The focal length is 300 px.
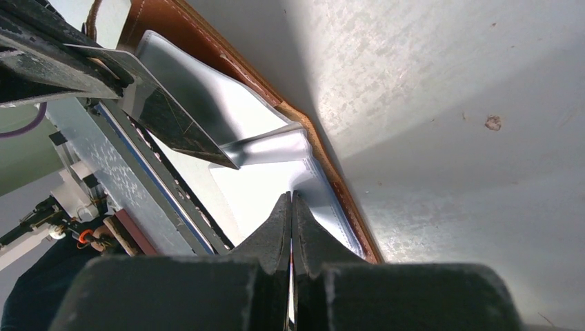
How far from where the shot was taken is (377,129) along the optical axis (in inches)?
4.07

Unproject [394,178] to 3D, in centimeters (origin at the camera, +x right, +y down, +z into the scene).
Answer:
(3.7, 0.5, 11.0)

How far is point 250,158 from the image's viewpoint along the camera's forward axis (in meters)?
0.157

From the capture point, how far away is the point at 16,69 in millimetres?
132

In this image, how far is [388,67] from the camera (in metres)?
0.089

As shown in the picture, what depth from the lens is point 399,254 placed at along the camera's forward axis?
5.16 inches

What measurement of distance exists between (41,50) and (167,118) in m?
0.050

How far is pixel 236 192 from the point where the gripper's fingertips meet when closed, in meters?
0.054

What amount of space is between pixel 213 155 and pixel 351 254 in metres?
0.107

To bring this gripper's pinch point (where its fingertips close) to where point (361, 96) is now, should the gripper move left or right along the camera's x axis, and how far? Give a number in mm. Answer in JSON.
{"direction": "right", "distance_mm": 24}

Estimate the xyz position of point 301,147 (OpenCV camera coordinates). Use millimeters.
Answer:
(3, -8, 128)

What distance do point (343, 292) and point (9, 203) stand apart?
2186 mm

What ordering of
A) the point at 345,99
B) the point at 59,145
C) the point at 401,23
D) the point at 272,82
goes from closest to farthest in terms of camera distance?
1. the point at 401,23
2. the point at 345,99
3. the point at 272,82
4. the point at 59,145

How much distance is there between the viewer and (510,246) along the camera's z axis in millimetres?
93

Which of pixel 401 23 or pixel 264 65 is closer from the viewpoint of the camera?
pixel 401 23

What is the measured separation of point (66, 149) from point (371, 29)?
83.9cm

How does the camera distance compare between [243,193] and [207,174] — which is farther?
[207,174]

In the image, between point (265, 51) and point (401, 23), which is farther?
point (265, 51)

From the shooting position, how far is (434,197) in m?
0.102

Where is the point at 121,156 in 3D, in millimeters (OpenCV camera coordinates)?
(-219, -12, 373)

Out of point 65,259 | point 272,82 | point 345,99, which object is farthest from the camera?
point 65,259

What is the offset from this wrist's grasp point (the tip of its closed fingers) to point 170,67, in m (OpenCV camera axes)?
(-0.063, -0.067, 0.003)

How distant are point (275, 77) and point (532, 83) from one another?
86mm

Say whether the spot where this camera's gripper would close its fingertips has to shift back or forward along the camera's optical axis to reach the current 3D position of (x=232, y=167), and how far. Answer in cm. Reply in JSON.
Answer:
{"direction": "forward", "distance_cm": 1.9}

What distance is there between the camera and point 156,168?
1.025 ft

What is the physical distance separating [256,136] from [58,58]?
0.082 meters

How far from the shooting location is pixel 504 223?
0.296ft
